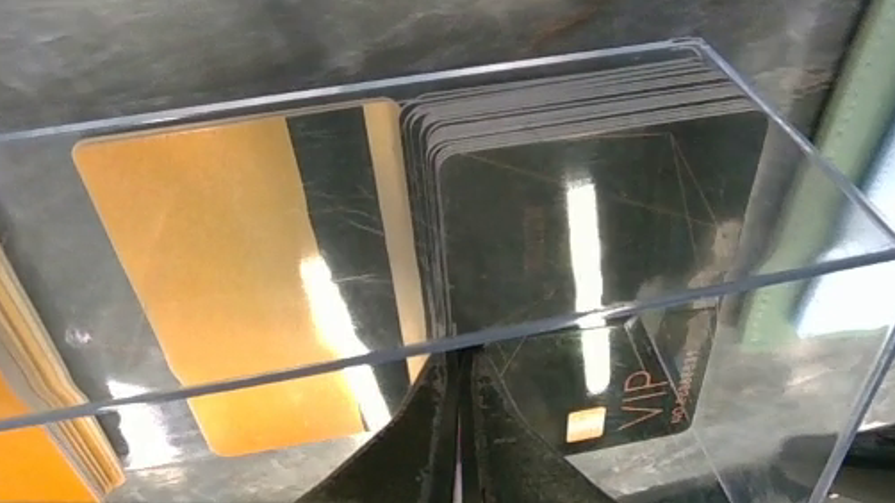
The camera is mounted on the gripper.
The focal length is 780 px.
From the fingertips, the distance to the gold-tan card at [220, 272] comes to five centimetres.
